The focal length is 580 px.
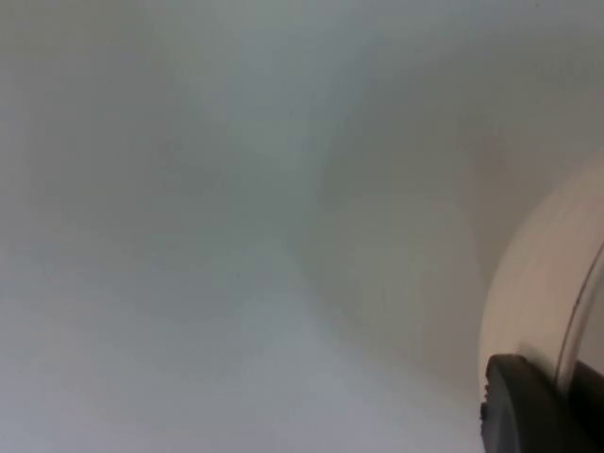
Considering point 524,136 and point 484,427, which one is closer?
point 484,427

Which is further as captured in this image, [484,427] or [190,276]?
[190,276]

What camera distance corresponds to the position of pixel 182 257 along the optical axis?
0.618ft

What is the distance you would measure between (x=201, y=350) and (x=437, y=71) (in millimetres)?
121

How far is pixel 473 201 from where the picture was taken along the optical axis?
0.661ft

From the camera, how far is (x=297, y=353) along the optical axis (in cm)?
20.0

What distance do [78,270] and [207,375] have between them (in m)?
0.054

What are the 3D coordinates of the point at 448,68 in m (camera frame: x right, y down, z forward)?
(0.047, -0.056, 0.192)

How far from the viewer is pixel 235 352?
19.6 cm

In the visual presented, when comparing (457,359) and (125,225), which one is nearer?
(125,225)

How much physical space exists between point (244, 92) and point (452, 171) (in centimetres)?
7.5

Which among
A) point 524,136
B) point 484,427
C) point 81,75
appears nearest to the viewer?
point 484,427

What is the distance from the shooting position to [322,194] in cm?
19.2

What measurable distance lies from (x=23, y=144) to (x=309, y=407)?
0.126 metres

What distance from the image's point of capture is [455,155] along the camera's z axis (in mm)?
198

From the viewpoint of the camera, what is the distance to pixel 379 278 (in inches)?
7.90

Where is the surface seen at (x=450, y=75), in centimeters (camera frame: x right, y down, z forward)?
(4.8, -5.3, 19.2)

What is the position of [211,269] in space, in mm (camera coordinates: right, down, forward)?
(-31, 11, 191)

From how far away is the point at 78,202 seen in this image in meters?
0.181

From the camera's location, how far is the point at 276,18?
183mm

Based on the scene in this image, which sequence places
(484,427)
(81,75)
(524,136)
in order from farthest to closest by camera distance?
1. (524,136)
2. (81,75)
3. (484,427)

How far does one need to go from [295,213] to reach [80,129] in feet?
0.235

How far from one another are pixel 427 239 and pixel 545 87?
0.066 metres
